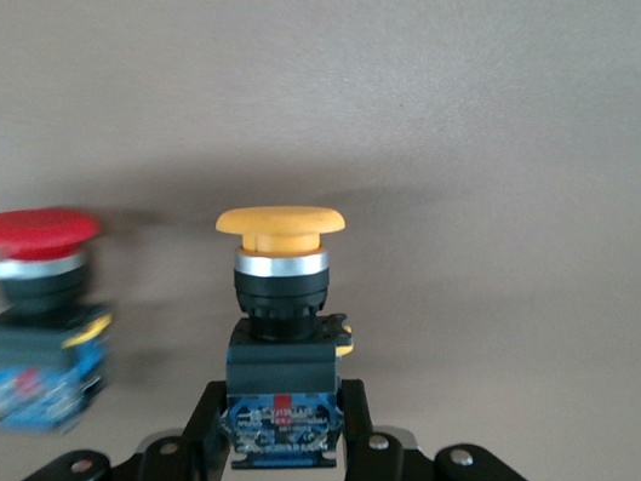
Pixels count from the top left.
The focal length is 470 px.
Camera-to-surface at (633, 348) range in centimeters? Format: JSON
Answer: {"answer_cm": 20.1}
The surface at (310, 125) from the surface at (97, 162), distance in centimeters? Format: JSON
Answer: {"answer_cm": 8.3}
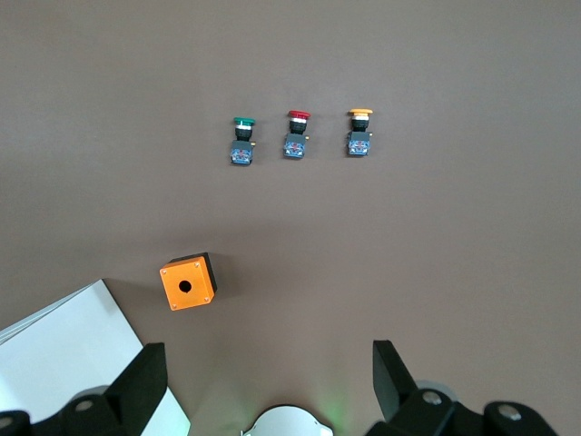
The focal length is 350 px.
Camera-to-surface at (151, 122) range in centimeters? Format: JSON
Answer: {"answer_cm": 61.9}
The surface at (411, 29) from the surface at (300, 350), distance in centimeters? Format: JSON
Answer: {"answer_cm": 61.9}
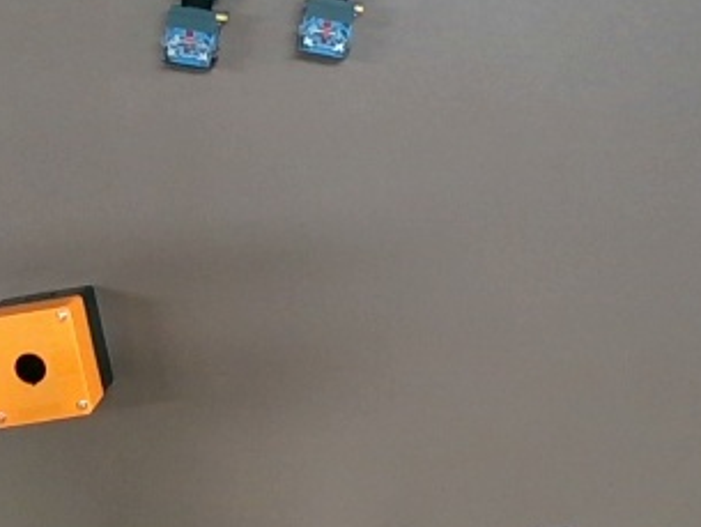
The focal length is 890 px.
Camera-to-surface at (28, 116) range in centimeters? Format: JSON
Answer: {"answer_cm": 62.9}
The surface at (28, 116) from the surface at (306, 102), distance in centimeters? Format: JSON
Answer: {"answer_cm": 20.0}
